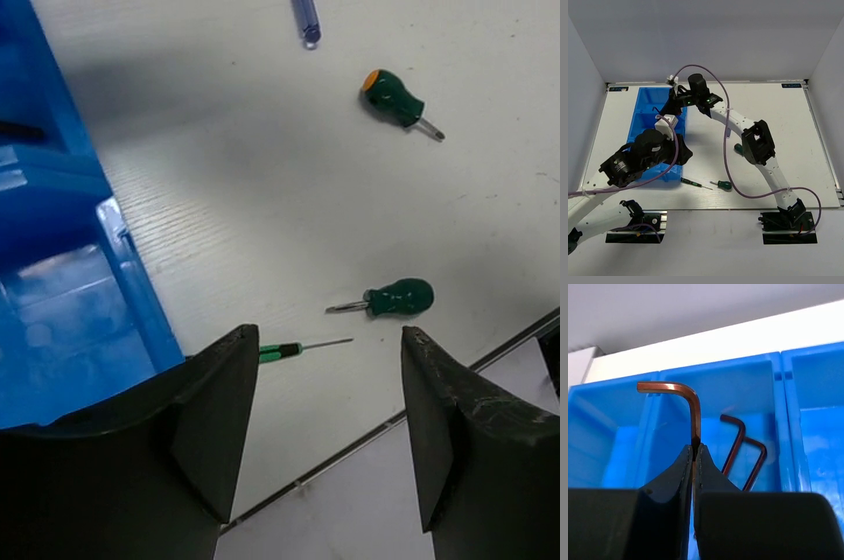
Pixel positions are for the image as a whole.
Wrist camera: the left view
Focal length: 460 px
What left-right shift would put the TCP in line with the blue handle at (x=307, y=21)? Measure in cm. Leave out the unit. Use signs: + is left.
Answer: 3.1
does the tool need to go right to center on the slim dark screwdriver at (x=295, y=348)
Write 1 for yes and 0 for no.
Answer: 0
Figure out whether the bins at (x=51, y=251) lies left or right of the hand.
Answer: left
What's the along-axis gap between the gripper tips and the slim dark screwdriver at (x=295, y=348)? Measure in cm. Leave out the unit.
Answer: 12.1
